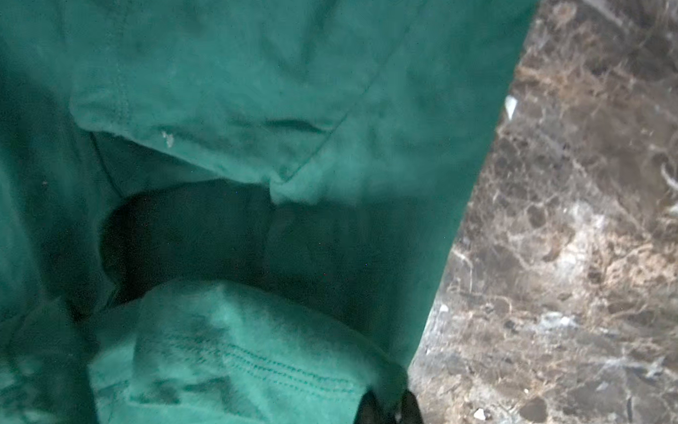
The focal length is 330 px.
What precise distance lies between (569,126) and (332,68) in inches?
4.05

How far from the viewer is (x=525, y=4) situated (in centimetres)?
11.9

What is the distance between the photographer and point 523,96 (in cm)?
13.1

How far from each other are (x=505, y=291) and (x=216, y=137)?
0.499ft

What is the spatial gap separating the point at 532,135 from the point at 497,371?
0.391 ft

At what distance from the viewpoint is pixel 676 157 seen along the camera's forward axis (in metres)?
0.12

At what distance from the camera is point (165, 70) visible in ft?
0.47

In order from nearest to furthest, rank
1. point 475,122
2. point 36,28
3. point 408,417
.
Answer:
point 408,417 < point 475,122 < point 36,28

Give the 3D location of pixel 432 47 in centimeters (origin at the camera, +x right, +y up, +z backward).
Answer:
(3.8, 6.0, -12.6)

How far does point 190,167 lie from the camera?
0.16 meters

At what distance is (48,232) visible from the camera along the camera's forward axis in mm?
182

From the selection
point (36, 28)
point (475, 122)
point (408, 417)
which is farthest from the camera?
point (36, 28)

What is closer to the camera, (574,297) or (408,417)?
(408,417)

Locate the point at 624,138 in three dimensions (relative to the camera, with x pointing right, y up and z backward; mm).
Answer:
(122, 29, -126)

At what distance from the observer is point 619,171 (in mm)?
130

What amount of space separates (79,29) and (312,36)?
0.316 ft

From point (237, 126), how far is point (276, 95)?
22 millimetres

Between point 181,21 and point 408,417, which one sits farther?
point 181,21

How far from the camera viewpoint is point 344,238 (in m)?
0.15

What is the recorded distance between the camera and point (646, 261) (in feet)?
0.45

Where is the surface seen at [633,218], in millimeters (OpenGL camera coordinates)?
(134, -3, -133)

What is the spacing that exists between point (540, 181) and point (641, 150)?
42 millimetres
